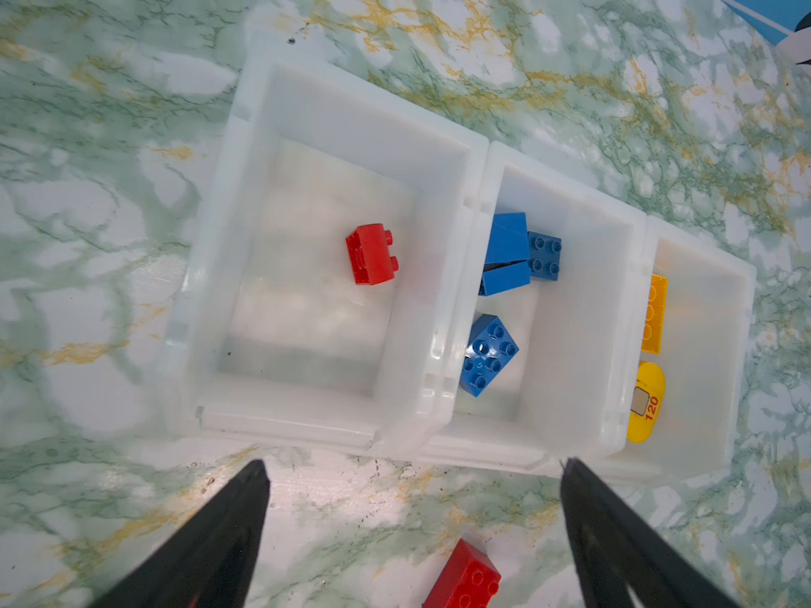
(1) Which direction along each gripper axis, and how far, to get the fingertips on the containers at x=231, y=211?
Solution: 7.5 cm left, 4.9 cm up, 8.1 cm forward
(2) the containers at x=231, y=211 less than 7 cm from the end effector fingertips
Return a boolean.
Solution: False
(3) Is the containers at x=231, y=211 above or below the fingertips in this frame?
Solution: Above
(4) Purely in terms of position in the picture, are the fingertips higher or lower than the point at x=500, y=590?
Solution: Higher
